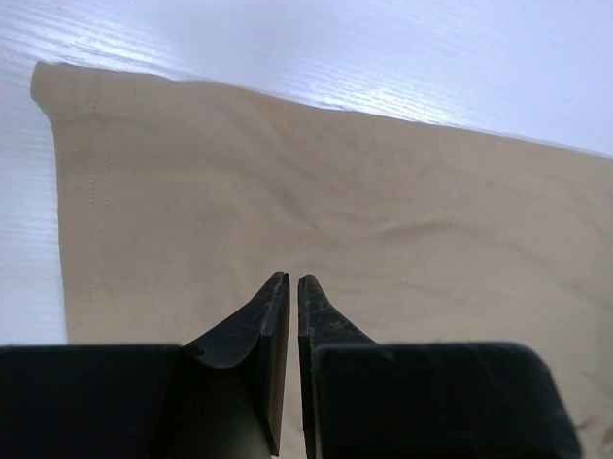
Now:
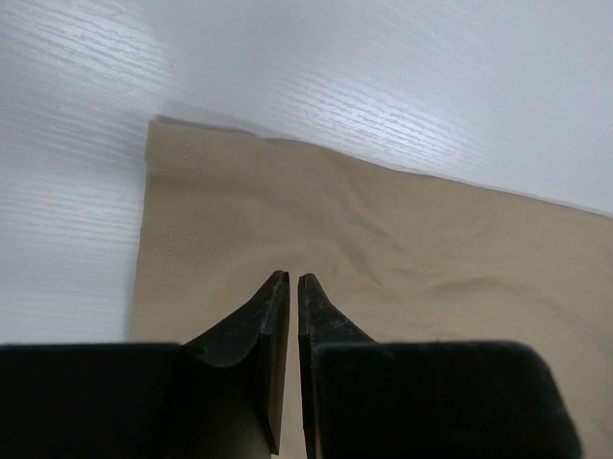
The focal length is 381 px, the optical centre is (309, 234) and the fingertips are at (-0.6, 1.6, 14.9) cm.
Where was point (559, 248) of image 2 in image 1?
[516, 186]
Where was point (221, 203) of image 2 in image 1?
[136, 150]
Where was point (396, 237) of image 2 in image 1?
[331, 179]
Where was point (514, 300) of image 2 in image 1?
[474, 244]
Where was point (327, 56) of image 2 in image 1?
out of view
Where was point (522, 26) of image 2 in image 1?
out of view
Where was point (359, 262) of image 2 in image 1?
[292, 207]
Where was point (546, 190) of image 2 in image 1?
[492, 122]
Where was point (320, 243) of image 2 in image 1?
[249, 189]
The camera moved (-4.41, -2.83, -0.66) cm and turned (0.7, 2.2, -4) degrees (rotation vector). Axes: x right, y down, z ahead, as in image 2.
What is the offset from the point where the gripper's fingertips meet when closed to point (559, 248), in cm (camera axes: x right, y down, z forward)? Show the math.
In image 1: (516, 186)
Lens distortion: small
Without the rotation = (516, 186) rotated by (-0.7, -2.2, 4) degrees = (500, 205)
Disparity in x = 500 - 559 = -59 px
Pixels from centre = 500 - 309 = 191 px
Depth = (focal length * move right - pixels from centre * move ahead) / disparity = (381 * (-4.41) - 191 * (-0.66)) / (-59) = (-1680.21 - (-126.06)) / (-59) = -1554.15 / (-59) = 26.3 cm
Right of the camera = (x - centre x) * depth / focal length = (559 - 309) * 26.3 / 381 = 17.3 cm
Down from the camera = (y - centre y) * depth / focal length = (248 - 234) * 26.3 / 381 = 1.0 cm
From the fingertips = (right, down, depth) - fingertips = (17.3, 1.0, 26.3) - (-0.6, 1.6, 14.9) = (17.9, -0.6, 11.4) cm
Between the fingers? no
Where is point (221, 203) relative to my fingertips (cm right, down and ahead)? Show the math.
In image 1: (136, 150)
Lens distortion: small
Without the rotation = (136, 150) rotated by (-0.7, -2.2, 4) degrees = (125, 141)
Disparity in x = 125 - 221 = -96 px
Pixels from centre = 125 - 309 = -184 px
Depth = (focal length * move right - pixels from centre * move ahead) / disparity = (381 * (-4.41) - (-184) * (-0.66)) / (-96) = (-1680.21 - 121.44) / (-96) = -1801.65 / (-96) = 18.8 cm
Right of the camera = (x - centre x) * depth / focal length = (221 - 309) * 18.8 / 381 = -4.3 cm
Down from the camera = (y - centre y) * depth / focal length = (203 - 234) * 18.8 / 381 = -1.5 cm
From the fingertips = (right, down, depth) - fingertips = (-4.3, -1.5, 18.8) - (-0.6, 1.6, 14.9) = (-3.7, -3.1, 3.9) cm
Between the fingers? no
